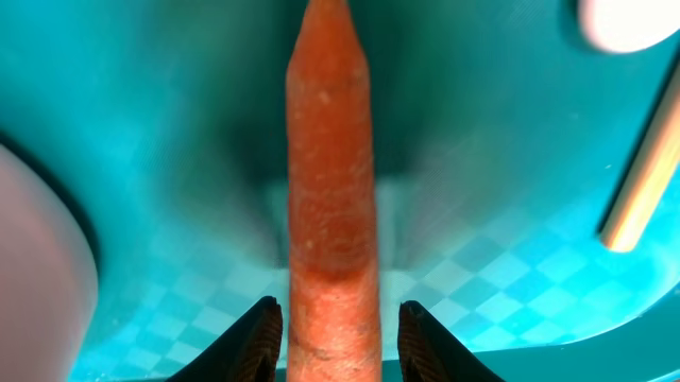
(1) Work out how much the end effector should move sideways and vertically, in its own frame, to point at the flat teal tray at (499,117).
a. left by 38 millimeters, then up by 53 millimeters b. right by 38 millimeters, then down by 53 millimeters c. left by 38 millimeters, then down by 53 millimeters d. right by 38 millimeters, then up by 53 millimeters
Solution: d
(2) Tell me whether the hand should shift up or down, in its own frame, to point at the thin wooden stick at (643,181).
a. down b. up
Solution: b
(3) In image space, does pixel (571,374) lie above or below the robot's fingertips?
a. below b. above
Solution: a
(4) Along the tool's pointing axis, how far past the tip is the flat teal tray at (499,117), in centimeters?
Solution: 0.8 centimeters
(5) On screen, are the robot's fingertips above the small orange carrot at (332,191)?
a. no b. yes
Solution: a
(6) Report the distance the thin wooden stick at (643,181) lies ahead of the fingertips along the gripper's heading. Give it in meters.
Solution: 0.006 meters
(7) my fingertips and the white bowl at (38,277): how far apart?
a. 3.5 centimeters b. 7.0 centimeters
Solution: b
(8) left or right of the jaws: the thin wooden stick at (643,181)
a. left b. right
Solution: b
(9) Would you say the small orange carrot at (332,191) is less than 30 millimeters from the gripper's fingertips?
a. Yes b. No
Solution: b
